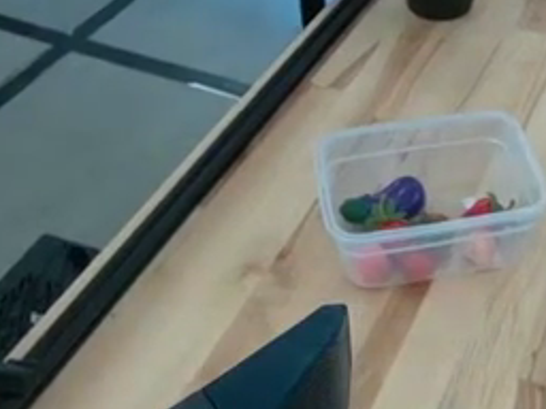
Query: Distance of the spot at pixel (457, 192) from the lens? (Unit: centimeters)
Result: 62.3
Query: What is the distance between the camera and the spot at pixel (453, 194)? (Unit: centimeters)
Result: 62.1
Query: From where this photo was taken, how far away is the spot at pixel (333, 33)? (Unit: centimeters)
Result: 81.7
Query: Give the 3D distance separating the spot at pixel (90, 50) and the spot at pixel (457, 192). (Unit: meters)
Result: 1.987
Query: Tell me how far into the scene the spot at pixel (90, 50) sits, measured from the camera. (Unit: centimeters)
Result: 239.9
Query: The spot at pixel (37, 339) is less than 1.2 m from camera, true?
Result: Yes
